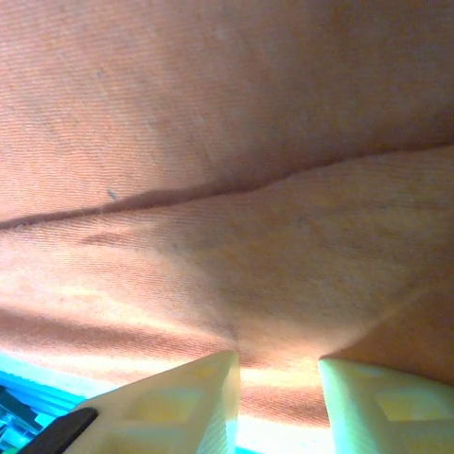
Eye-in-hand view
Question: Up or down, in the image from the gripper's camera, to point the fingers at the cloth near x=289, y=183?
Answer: Head up to aim at the cloth.

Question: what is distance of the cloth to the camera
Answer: 0.062 m or so.

